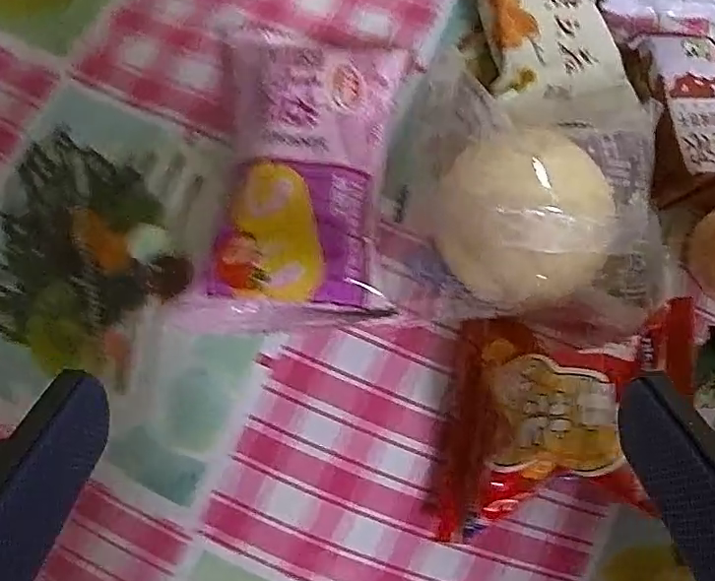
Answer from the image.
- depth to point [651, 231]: 7.6 in
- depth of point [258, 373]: 7.5 in
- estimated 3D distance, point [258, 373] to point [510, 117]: 4.8 in
